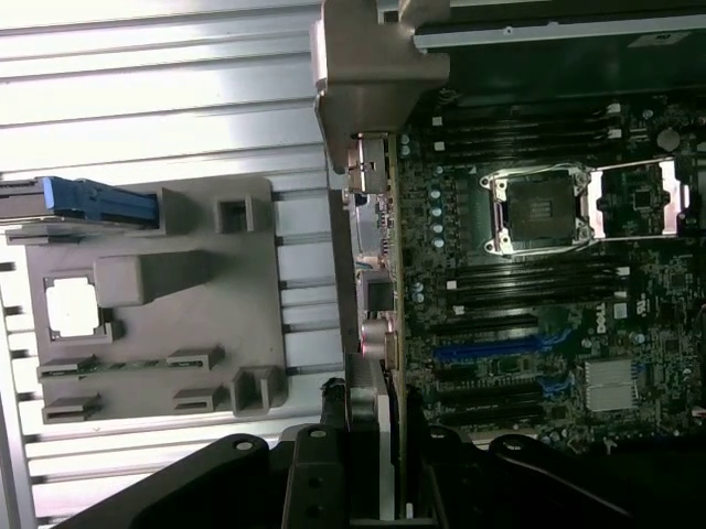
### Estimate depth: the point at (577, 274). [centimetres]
37.5

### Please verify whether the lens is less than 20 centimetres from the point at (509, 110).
no

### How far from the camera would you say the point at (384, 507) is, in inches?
4.4

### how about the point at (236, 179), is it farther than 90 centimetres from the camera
no

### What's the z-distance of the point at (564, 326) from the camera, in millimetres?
379

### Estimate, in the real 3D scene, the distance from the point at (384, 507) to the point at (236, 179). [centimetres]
32.1

